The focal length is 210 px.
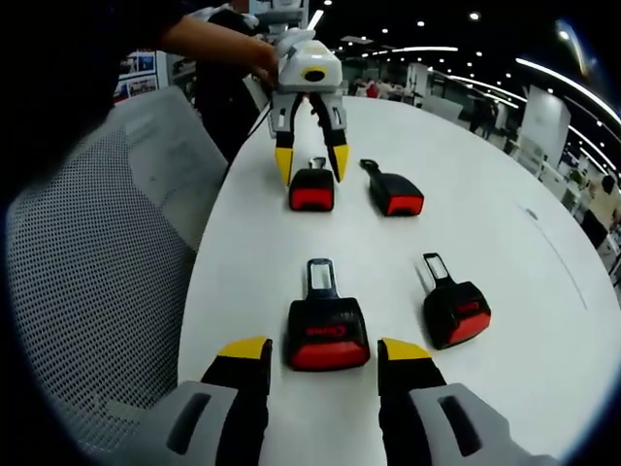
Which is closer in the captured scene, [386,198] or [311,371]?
[311,371]

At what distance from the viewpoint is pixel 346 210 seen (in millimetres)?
243

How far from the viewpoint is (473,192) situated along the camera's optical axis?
0.302 m

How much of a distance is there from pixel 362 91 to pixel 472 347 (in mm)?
6180

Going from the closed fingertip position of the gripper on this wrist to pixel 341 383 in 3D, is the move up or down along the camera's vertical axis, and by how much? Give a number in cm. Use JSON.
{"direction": "down", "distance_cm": 3.4}

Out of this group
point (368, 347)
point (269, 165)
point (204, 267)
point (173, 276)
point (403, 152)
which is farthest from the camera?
point (403, 152)

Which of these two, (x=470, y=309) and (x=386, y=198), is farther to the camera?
(x=386, y=198)

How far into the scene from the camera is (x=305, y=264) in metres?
0.186

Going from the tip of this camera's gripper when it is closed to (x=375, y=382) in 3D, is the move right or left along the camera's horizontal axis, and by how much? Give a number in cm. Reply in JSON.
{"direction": "right", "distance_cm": 3.6}

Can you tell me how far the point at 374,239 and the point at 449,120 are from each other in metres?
1.543

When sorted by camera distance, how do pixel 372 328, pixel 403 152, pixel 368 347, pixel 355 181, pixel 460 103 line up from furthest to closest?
1. pixel 460 103
2. pixel 403 152
3. pixel 355 181
4. pixel 372 328
5. pixel 368 347

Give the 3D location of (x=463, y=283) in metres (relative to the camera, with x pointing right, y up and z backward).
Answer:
(0.122, -0.036, -0.138)

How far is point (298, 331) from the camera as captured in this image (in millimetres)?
114

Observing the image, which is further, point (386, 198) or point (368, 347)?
point (386, 198)

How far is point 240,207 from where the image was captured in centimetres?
24.8

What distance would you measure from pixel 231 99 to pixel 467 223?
1.086 meters

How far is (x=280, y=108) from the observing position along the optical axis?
22.2cm

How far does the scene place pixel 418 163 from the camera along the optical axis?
364mm

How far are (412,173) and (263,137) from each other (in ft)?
1.187

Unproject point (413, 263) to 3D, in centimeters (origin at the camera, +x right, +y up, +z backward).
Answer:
(9.5, -2.2, -18.6)

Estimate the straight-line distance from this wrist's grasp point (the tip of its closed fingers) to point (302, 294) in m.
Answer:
0.045

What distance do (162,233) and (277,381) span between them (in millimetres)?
228

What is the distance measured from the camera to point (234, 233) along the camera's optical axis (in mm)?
214

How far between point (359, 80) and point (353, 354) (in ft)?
20.821

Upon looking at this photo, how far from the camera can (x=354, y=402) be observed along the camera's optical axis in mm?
103

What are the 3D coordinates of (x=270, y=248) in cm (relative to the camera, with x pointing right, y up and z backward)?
(-4.6, -0.7, -20.0)

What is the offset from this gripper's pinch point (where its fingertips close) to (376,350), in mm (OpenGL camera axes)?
(39, -17, -4)
